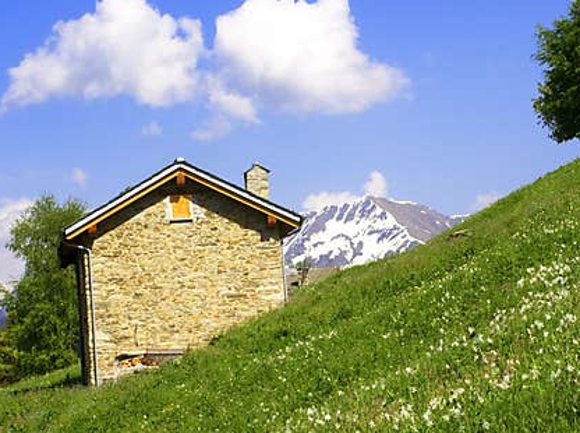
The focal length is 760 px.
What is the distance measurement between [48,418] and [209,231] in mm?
11480

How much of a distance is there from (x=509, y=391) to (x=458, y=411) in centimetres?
54

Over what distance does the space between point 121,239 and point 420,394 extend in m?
28.8

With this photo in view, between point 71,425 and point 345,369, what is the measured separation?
13159 millimetres

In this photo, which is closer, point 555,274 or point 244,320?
point 555,274

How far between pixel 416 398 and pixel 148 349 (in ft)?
92.4

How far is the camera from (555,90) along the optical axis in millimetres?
70758

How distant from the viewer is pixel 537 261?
17.3 meters

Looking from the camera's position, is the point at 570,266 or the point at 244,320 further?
the point at 244,320

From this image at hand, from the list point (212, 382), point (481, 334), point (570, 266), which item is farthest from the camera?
point (212, 382)

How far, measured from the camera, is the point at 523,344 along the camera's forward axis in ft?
29.7

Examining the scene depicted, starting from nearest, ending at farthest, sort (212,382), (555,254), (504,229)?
(555,254), (212,382), (504,229)

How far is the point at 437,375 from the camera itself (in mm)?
10101

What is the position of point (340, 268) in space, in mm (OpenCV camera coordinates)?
(3044, 3144, 44774)

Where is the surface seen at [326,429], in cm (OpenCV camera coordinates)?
(47, 269, 943)

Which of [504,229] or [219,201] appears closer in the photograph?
[504,229]

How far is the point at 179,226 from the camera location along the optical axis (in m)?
36.8

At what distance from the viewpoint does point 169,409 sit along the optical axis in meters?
20.4

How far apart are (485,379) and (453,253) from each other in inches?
690

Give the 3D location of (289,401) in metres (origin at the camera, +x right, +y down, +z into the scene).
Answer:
(-0.01, 3.78, 15.28)

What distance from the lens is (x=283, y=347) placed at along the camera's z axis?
22.7 m

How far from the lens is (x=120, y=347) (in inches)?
1404

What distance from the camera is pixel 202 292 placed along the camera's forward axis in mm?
36397
